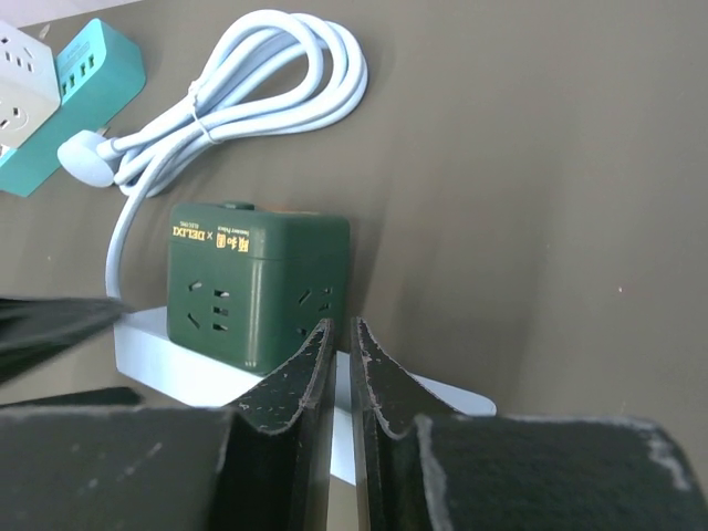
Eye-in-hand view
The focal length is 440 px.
I'm about to grab the dark green cube plug. How wide is it? Give it in cm. A rough figure will do. Leave out the unit. -> 7
Along the viewing direction, how far away is the teal power strip? Give it in cm. A rough figure will do. Leave out the unit. -> 28
